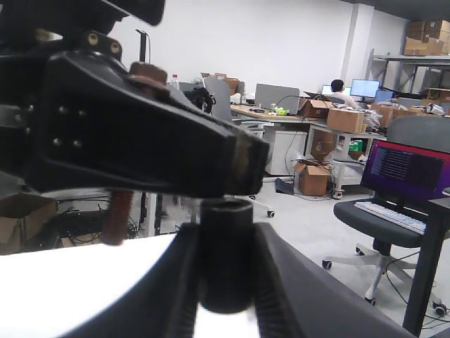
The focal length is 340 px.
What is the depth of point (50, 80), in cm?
12.7
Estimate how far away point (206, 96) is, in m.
2.116
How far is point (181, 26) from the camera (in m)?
4.434
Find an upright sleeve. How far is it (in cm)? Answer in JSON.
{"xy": [225, 257], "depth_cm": 10.5}
